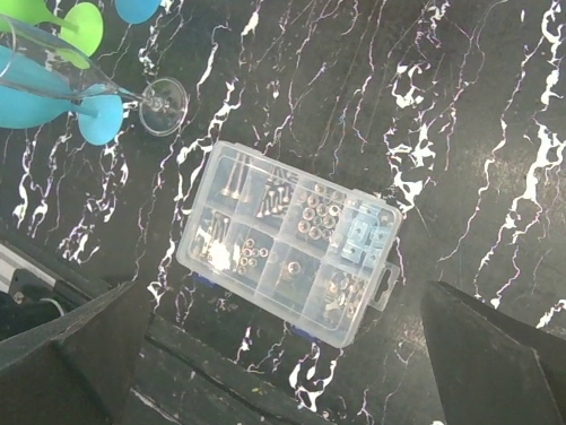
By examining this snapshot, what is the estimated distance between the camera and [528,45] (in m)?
0.415

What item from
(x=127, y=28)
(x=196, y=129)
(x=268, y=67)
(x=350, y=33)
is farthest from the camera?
(x=127, y=28)

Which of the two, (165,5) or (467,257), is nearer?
(467,257)

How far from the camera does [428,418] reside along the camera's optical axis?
438 millimetres

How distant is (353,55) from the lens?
0.482m

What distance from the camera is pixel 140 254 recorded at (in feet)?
1.927

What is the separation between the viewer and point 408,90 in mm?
457

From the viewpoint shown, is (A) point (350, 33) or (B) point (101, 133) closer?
(A) point (350, 33)

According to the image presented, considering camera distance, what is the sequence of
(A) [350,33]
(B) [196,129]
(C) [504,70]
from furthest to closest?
(B) [196,129], (A) [350,33], (C) [504,70]

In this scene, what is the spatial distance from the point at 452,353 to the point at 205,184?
0.405 m

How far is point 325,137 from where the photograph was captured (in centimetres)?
49.1

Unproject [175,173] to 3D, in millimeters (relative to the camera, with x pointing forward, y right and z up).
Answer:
(569, -124, 45)

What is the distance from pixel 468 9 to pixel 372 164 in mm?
160

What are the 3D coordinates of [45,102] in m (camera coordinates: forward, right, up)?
(0.511, -0.245, 0.114)

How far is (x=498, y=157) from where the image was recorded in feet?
1.384

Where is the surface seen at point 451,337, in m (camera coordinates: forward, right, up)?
(0.120, 0.042, -0.031)

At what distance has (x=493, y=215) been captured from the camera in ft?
1.383

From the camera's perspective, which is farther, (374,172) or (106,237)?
(106,237)

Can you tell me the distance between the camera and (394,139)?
461 millimetres

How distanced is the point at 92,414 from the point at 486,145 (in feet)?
1.317

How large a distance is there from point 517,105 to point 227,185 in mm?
274

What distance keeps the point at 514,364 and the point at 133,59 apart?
600mm

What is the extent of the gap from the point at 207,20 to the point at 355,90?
199 mm
